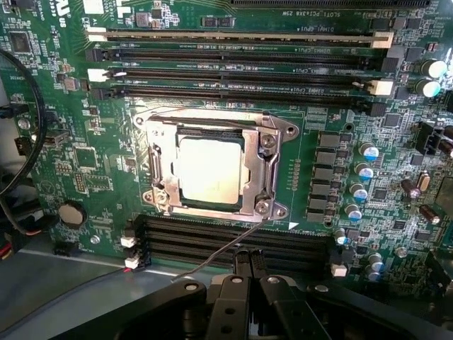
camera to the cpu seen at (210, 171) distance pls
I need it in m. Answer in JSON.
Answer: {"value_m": 0.174}
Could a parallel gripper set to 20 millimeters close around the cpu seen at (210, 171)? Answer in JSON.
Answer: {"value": false}
